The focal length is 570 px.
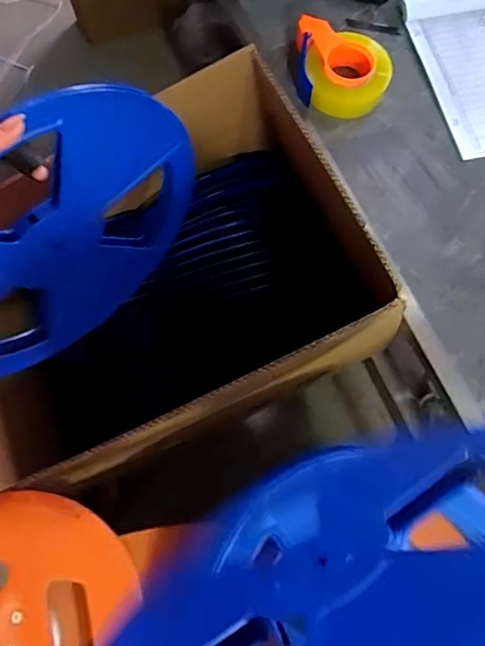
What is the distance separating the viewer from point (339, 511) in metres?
0.47

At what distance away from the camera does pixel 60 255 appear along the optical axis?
1.739 ft

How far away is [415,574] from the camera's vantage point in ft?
1.17

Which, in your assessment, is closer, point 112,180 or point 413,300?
point 112,180

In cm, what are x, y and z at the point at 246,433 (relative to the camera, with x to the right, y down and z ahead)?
(0.3, 18.5, 116.4)

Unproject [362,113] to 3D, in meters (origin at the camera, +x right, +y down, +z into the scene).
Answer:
(0.190, -0.338, 0.856)

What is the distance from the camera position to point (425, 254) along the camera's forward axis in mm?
826

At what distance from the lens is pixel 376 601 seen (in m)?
0.35

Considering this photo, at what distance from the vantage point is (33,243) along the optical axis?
48.9cm

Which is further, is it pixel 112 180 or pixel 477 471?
pixel 112 180

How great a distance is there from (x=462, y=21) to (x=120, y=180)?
0.74 meters

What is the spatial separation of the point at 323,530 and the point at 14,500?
37.4cm

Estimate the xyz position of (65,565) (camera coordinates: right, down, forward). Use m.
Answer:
(-0.185, 0.233, 0.651)

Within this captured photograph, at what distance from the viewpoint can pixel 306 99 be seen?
856 mm

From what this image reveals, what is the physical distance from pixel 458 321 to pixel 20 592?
608 mm

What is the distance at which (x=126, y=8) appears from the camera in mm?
1177

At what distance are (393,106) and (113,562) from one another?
0.73 m

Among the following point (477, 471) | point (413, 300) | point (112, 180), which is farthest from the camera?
point (413, 300)

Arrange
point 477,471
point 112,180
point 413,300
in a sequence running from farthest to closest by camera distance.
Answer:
1. point 413,300
2. point 112,180
3. point 477,471

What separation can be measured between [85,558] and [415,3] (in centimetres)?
95.2

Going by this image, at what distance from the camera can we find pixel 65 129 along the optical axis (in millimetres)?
432

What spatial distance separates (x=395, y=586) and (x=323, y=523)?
113mm
